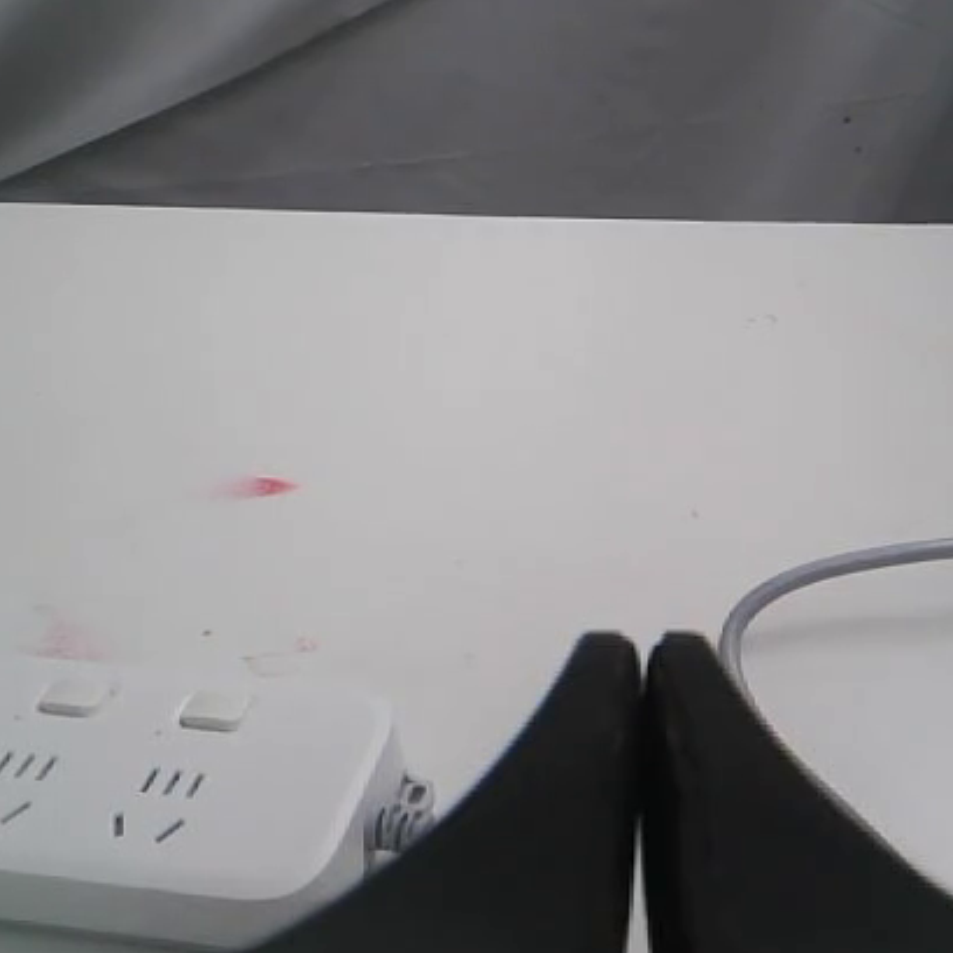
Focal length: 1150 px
Q: Which is nearer the gripper: the faint pink stain located at (248, 488), or the power strip located at (66, 793)?
A: the power strip
Q: Is the switch located at (206, 709) to your left, gripper-wise?
A: yes
Q: Checking: how far is the switch located at (206, 709) from my camera right now?
A: around 317 mm
